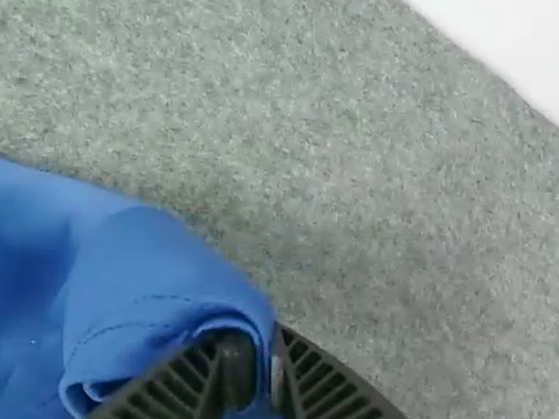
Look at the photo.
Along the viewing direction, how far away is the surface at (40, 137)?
Approximately 0.305 m
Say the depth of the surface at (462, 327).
Approximately 0.359 m
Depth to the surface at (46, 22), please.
Approximately 0.319 m
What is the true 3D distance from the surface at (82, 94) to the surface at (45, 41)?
Approximately 0.033 m
